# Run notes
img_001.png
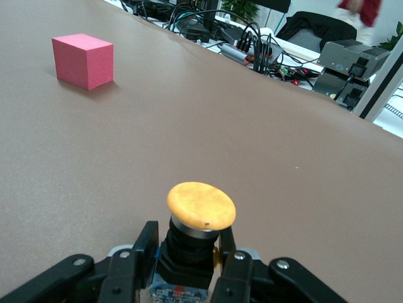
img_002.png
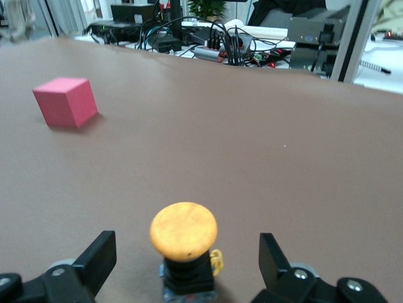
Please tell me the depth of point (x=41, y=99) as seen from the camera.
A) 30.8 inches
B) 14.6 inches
B

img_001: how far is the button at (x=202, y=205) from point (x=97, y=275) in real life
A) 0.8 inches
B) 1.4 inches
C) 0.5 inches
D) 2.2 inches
D

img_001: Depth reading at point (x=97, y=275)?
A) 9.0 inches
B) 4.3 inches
B

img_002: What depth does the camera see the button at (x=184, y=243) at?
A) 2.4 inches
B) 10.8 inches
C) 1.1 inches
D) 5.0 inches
D

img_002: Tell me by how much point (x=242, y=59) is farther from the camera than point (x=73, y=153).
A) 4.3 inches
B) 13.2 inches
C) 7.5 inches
B

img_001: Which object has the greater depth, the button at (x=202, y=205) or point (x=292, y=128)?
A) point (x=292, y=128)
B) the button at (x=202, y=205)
A

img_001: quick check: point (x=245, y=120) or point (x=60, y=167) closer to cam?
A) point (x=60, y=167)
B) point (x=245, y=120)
A

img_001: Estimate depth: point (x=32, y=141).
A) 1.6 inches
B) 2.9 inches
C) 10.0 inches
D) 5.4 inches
C

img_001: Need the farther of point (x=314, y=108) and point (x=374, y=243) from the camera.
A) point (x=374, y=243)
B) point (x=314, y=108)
B

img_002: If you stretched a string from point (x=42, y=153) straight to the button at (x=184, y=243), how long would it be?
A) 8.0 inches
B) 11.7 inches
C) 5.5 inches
B

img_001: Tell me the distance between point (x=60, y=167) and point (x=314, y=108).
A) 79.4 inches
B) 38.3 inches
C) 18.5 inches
C

